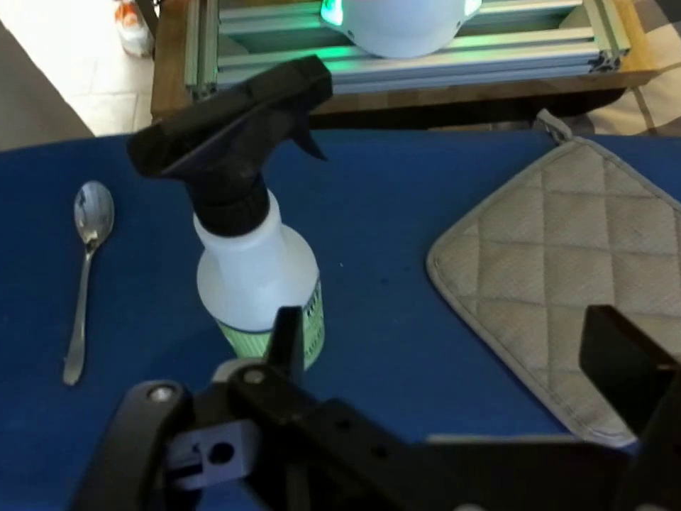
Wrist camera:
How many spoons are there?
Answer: Just one spoon.
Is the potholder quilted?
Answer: Yes, it has a quilted pattern.
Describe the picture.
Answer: A black gripper reaches over a blue surface holding a metal spoon, a white spray bottle with a black nozzle, and a beige quilted potholder, with a metal frame and a white device with green lights behind them.
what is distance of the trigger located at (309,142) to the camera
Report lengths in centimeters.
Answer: 22.2
